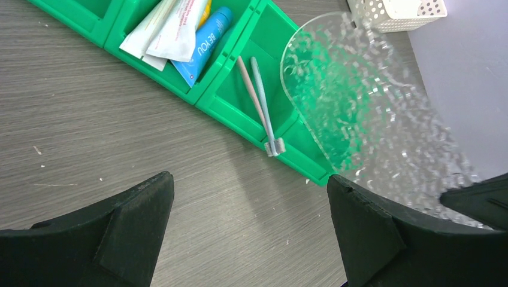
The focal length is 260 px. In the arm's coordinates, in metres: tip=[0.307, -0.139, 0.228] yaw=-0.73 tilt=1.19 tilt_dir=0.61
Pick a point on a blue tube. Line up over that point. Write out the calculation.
Blue tube: pixel (208, 34)
Going straight down, the gripper lands at: (169, 195)
Error right in the image ≈ 0.019 m
Error up in the image ≈ 0.201 m
Image right, in the arm's axes = (cos(yaw), sin(yaw)) = (cos(-0.73), sin(-0.73)) = (0.745, -0.667)
Image up, in the arm's axes = (-sin(yaw), cos(yaw)) = (0.667, 0.745)
Move = error right × image right + error up × image up = 0.019 × (0.745, -0.667) + 0.201 × (0.667, 0.745) = (0.148, 0.137) m
New position = tip + move = (0.307, -0.139) + (0.148, 0.137) = (0.455, -0.002) m
Length of the move = √(0.148² + 0.137²) = 0.202 m
Lined up already (within 0.02 m)? 0.202 ≥ 0.02, so no
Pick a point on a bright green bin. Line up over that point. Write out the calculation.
Bright green bin: pixel (88, 15)
Going straight down, the gripper lands at: (169, 195)
Error right in the image ≈ -0.111 m
Error up in the image ≈ 0.185 m
Image right, in the arm's axes = (cos(yaw), sin(yaw)) = (cos(-0.73), sin(-0.73)) = (0.745, -0.667)
Image up, in the arm's axes = (-sin(yaw), cos(yaw)) = (0.667, 0.745)
Move = error right × image right + error up × image up = -0.111 × (0.745, -0.667) + 0.185 × (0.667, 0.745) = (0.041, 0.212) m
New position = tip + move = (0.307, -0.139) + (0.041, 0.212) = (0.348, 0.073) m
Length of the move = √(0.041² + 0.212²) = 0.216 m
Lined up already (within 0.02 m)? 0.216 ≥ 0.02, so no
